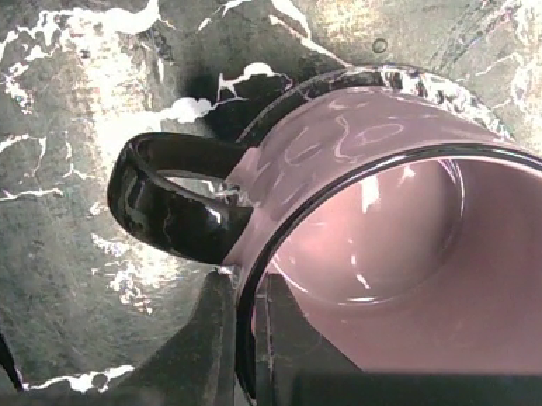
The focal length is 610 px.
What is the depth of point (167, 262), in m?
0.224
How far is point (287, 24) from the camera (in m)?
0.196
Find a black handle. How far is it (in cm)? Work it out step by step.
Pixel: (193, 225)
Edges: (111, 176), (250, 211)
Apparent size = √((250 − 111)² + (211 − 176)²) = 143 px
Actual size ≈ 3.4 cm
Distance from the camera = focal length × actual size / apparent size = 610 × 3.4 / 143 = 14.5 cm
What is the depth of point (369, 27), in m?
0.198
